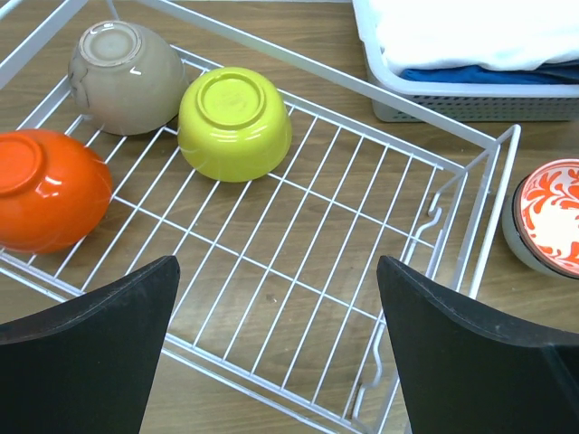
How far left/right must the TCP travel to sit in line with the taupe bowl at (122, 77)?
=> About 6 in to the left, I think.
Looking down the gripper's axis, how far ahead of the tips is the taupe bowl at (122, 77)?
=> Around 8 in to go.
